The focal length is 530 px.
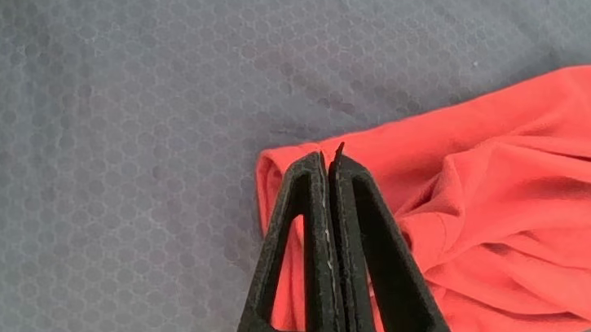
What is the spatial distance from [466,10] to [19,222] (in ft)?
0.82

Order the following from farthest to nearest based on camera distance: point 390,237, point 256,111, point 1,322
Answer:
1. point 256,111
2. point 1,322
3. point 390,237

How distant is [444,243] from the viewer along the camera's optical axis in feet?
0.67

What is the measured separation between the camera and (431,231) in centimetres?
20.2

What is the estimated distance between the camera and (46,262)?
213mm

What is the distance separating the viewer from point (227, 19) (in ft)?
0.83

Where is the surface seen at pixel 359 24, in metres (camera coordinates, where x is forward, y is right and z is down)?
(0.276, 0.033, -0.072)

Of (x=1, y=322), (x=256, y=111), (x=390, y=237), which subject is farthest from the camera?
(x=256, y=111)

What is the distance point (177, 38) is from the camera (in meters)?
0.24

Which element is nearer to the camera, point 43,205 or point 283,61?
point 43,205

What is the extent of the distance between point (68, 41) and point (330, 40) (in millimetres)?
123

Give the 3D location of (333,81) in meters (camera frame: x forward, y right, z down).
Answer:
(0.265, 0.019, -0.041)

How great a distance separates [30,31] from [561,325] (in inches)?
11.25

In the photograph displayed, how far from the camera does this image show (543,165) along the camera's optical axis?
0.817 feet

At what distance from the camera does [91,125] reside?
0.22 meters

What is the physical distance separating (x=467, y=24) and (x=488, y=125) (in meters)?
0.07

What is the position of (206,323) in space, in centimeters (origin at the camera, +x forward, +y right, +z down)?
(22.9, -3.9, 6.9)

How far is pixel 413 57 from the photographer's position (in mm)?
284

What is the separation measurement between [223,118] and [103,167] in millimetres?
57

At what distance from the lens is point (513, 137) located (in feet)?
0.82

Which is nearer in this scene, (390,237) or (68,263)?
(390,237)

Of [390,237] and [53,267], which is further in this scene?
[53,267]

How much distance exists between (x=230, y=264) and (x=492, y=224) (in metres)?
0.12
